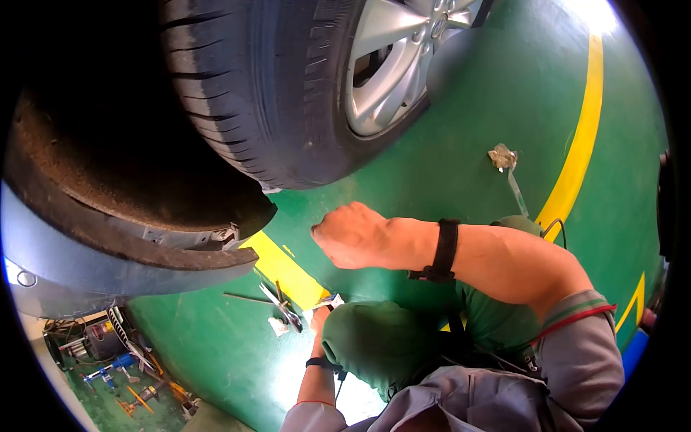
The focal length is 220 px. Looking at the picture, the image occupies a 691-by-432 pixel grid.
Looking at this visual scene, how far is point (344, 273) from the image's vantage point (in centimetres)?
65.4

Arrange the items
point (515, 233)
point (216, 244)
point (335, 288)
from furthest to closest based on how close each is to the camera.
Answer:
1. point (335, 288)
2. point (216, 244)
3. point (515, 233)

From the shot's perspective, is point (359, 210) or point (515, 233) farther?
point (359, 210)

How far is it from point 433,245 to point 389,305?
0.194m

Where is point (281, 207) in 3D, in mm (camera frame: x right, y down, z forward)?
(-174, 5, 679)

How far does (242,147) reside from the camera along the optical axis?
147 millimetres

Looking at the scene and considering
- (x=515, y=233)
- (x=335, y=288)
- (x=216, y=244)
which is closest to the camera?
(x=515, y=233)

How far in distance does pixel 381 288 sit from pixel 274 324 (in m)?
0.390

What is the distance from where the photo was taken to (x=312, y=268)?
67.3cm

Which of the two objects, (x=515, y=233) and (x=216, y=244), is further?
(x=216, y=244)

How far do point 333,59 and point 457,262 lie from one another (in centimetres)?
21.4

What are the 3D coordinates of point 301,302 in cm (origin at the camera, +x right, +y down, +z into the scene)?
(-12.2, 32.2, 68.4)

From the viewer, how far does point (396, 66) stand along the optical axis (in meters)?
0.248

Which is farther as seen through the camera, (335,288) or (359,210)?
(335,288)

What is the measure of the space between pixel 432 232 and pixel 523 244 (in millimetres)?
107

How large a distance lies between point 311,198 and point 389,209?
229 millimetres

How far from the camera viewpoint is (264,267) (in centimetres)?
70.6

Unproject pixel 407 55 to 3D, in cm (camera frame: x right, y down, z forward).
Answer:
(9.8, -21.1, 24.6)

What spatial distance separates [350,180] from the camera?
24.40 inches

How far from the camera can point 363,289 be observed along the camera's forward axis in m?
0.633

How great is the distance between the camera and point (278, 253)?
0.691 m

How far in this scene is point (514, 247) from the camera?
168mm

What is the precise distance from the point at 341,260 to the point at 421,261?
0.102 m
